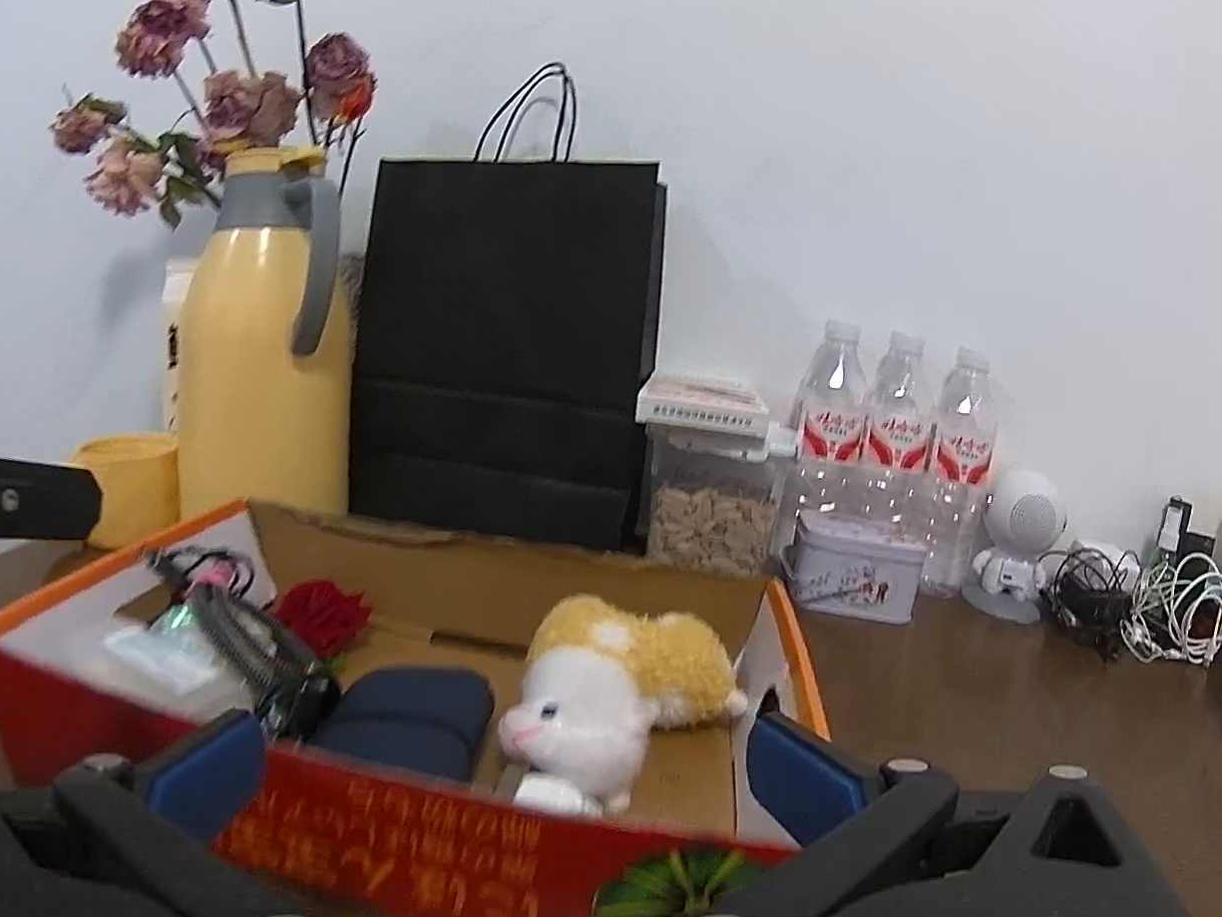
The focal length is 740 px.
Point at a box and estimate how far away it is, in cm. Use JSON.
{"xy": [415, 846], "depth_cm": 21.1}
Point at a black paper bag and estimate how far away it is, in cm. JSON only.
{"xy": [509, 310], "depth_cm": 58.2}
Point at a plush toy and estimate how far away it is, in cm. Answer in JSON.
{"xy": [675, 662], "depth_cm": 34.3}
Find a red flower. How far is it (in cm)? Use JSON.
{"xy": [326, 617], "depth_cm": 39.5}
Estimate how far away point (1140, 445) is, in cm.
53.1
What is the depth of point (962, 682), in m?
0.437
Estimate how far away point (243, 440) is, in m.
0.511
